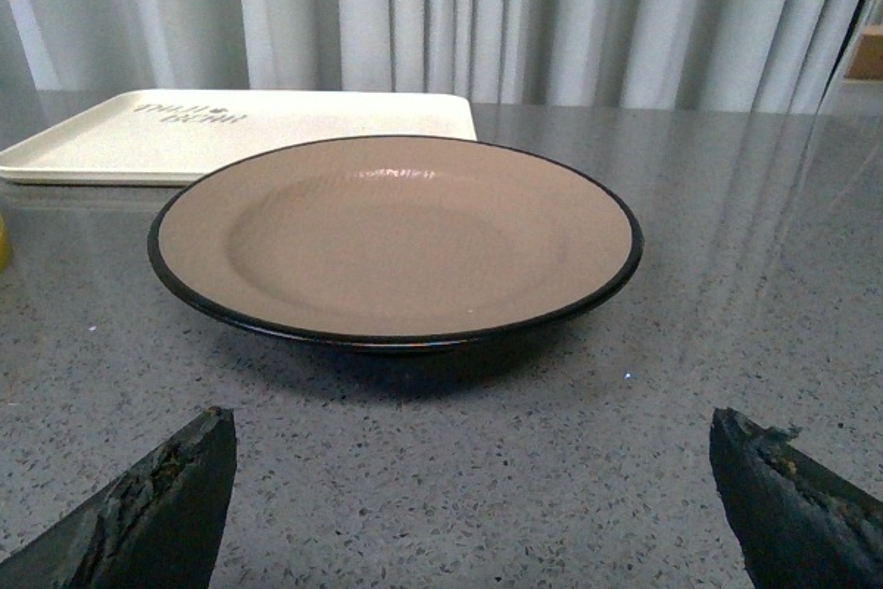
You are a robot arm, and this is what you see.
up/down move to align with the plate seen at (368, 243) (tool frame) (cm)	down: 7
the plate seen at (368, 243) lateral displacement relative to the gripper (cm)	left: 3
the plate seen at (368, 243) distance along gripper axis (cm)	21
